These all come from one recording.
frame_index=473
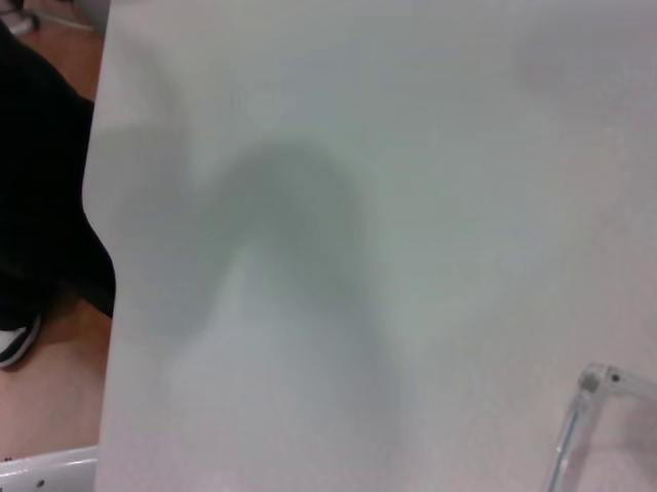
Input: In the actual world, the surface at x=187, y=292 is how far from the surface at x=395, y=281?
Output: 9 centimetres
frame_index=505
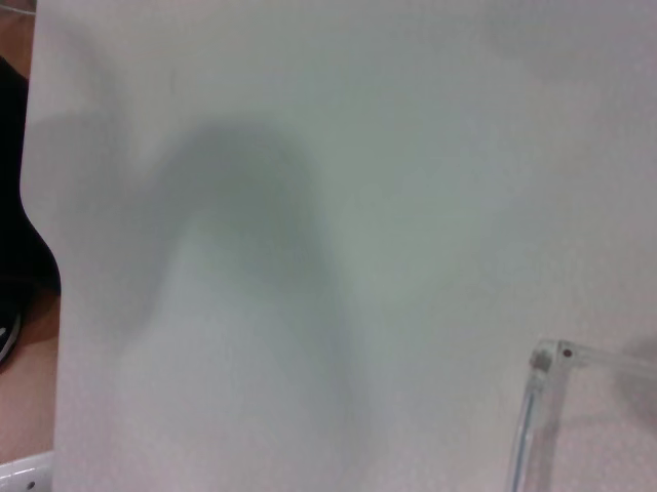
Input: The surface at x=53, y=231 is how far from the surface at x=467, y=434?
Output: 19 centimetres
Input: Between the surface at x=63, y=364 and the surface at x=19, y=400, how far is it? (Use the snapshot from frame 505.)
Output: 80 centimetres
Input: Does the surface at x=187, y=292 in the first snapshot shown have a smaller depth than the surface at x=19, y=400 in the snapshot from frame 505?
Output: yes
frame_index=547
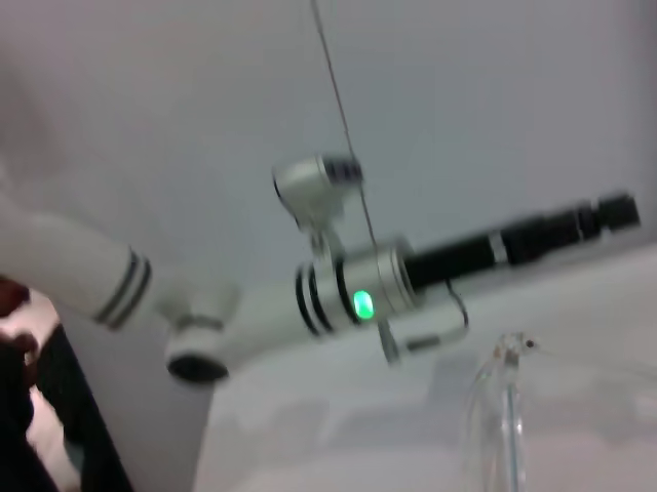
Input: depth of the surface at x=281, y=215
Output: 70 centimetres
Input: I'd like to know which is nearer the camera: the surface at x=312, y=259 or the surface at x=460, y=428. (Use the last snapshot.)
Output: the surface at x=460, y=428
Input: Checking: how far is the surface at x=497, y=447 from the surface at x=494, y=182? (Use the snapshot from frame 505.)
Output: 10 centimetres
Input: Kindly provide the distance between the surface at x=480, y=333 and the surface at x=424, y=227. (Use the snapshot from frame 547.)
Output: 14 centimetres
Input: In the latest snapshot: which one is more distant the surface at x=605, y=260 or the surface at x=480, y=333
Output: the surface at x=605, y=260
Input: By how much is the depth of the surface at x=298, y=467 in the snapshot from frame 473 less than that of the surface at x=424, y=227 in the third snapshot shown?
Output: 50 centimetres
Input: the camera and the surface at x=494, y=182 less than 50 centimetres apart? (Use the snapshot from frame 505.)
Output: yes
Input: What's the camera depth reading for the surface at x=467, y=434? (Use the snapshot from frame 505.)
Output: 21 centimetres
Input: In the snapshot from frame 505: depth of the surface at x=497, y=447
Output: 21 centimetres
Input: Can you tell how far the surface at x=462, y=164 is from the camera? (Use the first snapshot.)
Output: 27 centimetres
